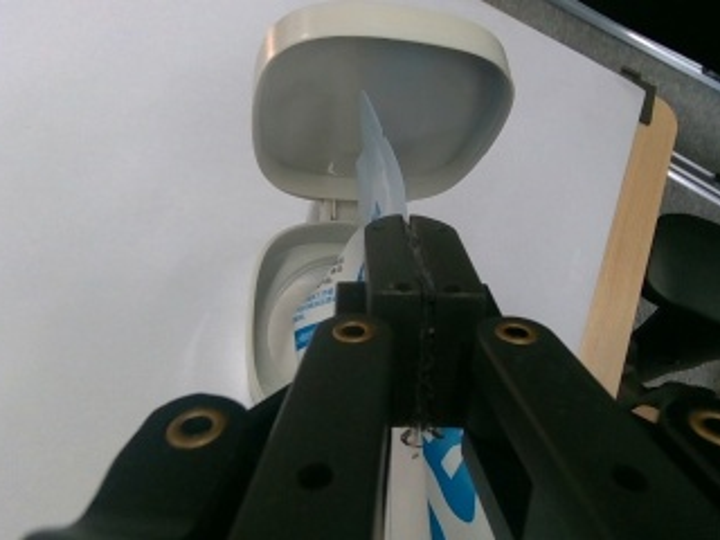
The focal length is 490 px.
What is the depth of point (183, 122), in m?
0.297
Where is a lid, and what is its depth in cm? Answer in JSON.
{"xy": [410, 55], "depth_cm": 12.7}
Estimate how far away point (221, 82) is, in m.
0.312
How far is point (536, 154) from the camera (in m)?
0.350
